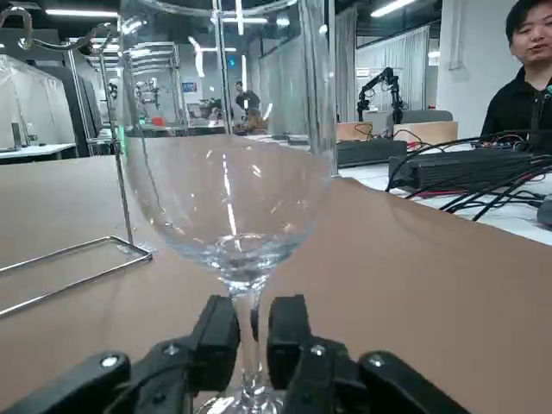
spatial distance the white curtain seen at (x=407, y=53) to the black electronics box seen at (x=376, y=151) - 4624 millimeters
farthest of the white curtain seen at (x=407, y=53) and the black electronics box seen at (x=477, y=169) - the white curtain
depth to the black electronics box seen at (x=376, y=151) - 978 millimeters
